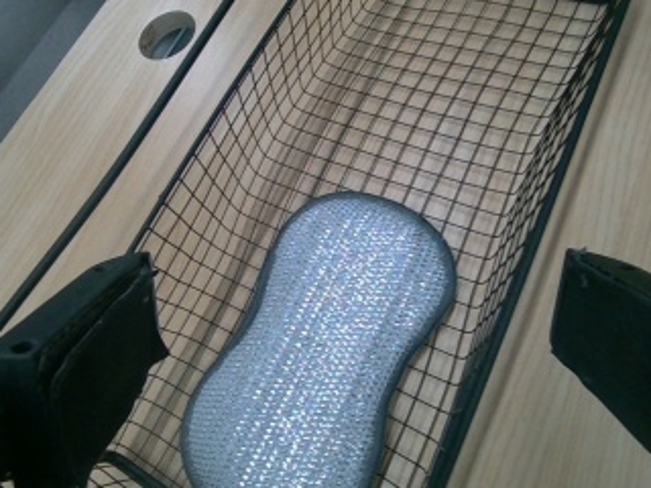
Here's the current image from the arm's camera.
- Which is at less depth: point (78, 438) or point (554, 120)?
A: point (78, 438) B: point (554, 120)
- A
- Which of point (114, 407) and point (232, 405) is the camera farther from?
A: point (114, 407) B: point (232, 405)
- B
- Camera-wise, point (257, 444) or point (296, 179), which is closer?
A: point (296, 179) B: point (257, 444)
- B
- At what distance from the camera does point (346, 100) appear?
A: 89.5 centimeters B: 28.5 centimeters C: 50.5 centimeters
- B
